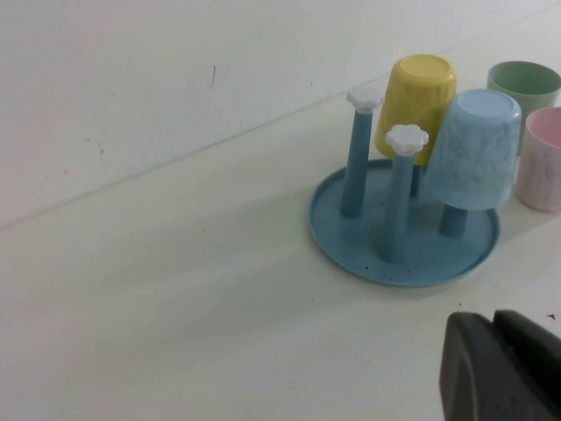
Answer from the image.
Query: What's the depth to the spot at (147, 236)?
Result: 0.560 metres
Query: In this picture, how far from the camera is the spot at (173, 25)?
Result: 0.553 metres
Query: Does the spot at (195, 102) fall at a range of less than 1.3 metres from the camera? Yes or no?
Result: yes
